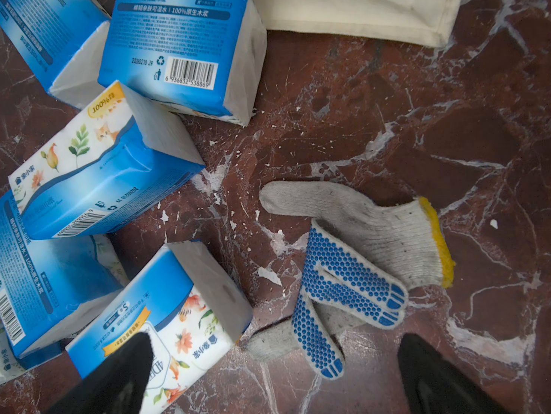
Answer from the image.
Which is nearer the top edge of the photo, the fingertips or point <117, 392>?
The fingertips.
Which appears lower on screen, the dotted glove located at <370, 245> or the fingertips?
The fingertips.
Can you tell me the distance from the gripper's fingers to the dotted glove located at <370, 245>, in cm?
15.8 cm.
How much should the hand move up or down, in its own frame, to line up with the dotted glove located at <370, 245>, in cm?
Down 4.8 cm.
